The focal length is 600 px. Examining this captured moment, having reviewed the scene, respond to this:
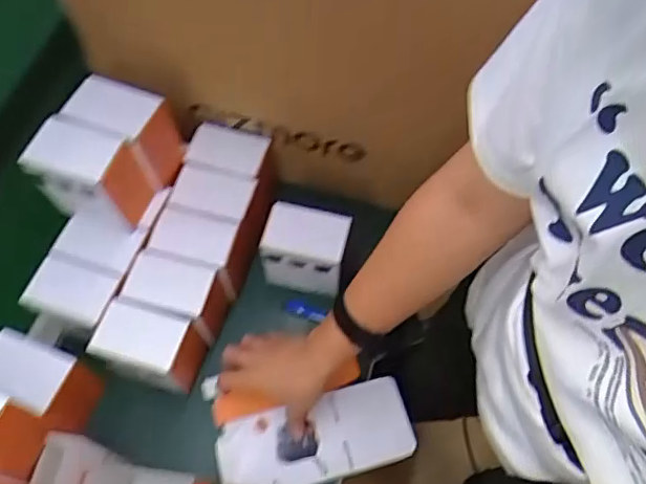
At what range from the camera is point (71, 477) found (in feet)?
1.89

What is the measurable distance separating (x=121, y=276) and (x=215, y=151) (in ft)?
0.63

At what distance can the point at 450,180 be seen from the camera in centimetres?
52.0

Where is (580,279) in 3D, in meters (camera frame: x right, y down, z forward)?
(0.153, 0.022, 0.358)

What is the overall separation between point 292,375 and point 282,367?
14 millimetres

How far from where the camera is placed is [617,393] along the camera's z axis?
14.13 inches

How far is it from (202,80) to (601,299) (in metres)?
0.35

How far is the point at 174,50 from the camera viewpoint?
44.2 cm

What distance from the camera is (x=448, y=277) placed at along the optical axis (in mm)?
563

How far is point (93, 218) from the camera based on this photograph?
2.282ft

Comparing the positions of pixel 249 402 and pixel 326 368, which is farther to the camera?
pixel 249 402

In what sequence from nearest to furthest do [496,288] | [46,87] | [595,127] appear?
[595,127] < [496,288] < [46,87]

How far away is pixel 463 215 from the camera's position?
20.66 inches

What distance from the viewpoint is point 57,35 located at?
0.81 metres

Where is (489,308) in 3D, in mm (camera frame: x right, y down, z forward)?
(177, 71, 642)

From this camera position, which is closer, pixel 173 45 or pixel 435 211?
pixel 173 45

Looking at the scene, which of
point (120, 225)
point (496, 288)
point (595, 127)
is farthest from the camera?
point (120, 225)

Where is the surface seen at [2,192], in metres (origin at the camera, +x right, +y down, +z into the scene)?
(-0.356, -0.055, 0.670)

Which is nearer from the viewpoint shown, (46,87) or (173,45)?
(173,45)

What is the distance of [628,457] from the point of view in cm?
35.6

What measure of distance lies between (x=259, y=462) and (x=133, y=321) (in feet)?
0.72

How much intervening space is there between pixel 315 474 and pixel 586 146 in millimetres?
513

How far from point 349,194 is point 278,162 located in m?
0.12
